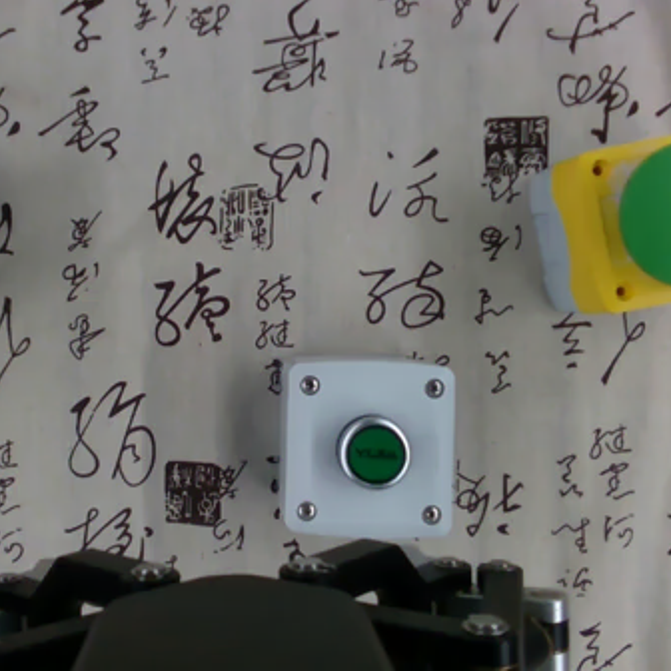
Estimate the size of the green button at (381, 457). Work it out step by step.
Real size ~ 2.4 cm
Edge pixels: (349, 442), (403, 468)
Apparent size = sqrt((403 - 349)**2 + (468 - 442)**2) = 60 px
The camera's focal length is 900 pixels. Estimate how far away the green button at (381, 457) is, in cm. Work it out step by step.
Depth = focal length * real size / apparent size = 900 * 2.4 / 60 = 36.0 cm
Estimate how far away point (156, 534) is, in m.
0.443
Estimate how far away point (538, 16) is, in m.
0.441
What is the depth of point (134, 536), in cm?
44.4
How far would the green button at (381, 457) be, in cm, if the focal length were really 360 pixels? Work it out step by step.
Depth = focal length * real size / apparent size = 360 * 2.4 / 60 = 14.4 cm
